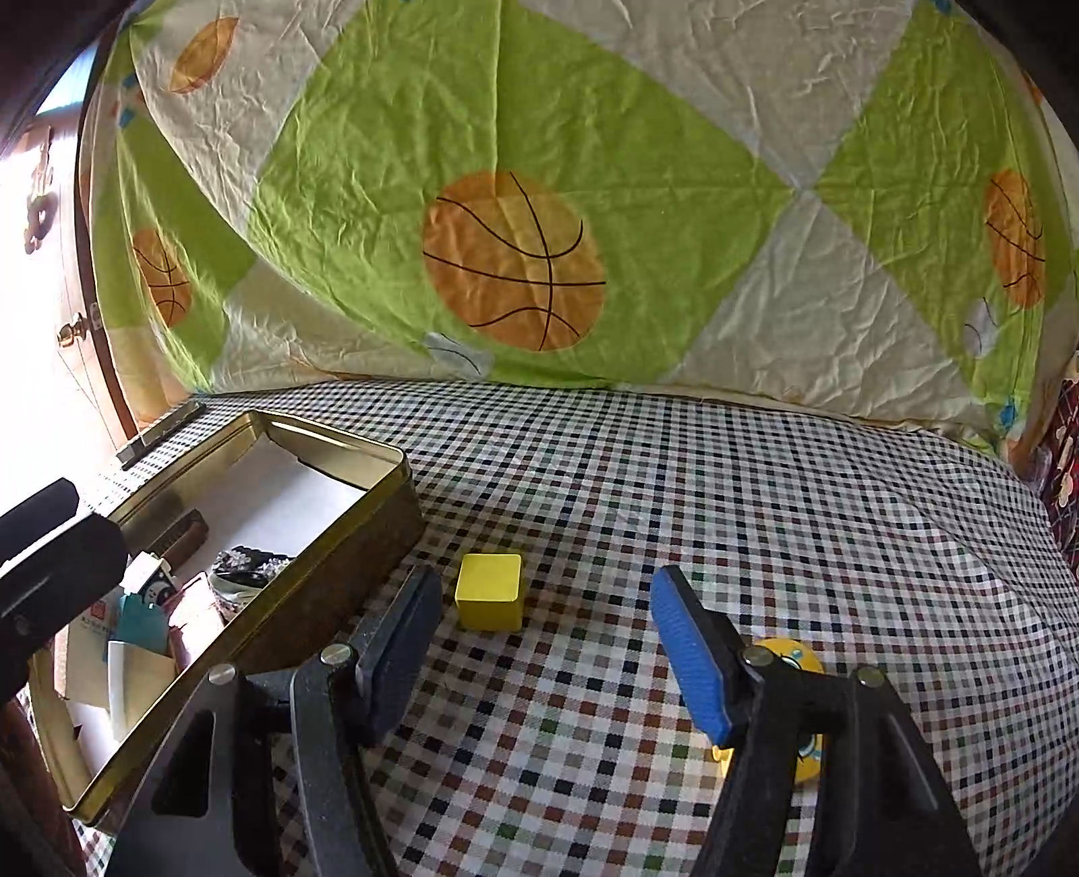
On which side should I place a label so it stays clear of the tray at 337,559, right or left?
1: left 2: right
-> 2
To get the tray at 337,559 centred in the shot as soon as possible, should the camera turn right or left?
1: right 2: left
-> 2
